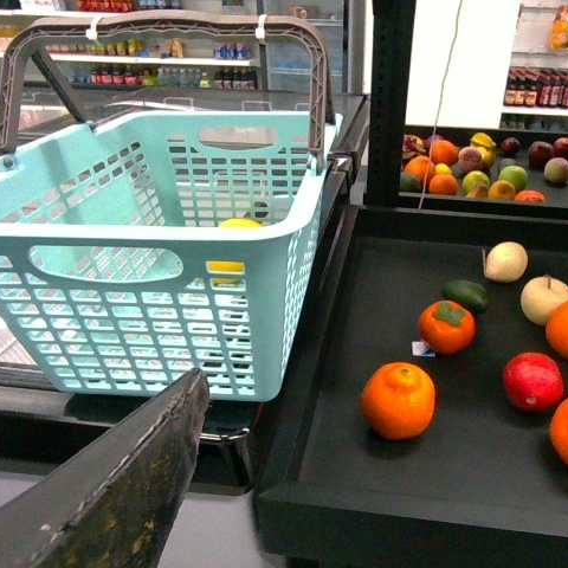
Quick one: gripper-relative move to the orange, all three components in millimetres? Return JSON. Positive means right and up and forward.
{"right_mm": 43, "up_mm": -307, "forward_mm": 321}
